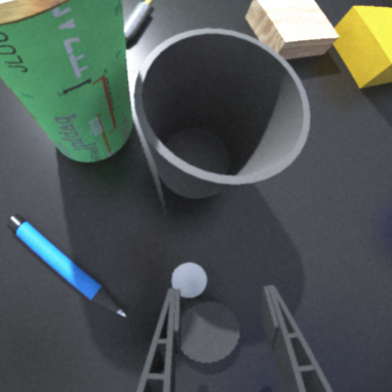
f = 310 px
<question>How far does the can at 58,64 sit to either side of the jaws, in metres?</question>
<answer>left 0.053 metres</answer>
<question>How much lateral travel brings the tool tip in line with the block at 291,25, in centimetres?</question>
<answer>right 6.1 centimetres</answer>
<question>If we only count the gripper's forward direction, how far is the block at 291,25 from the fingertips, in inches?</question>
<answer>5.7 inches</answer>
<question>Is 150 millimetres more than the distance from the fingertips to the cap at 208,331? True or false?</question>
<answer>true</answer>
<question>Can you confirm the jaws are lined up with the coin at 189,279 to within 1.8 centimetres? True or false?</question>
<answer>false</answer>
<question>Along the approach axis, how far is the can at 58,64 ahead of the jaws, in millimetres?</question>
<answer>7 millimetres</answer>
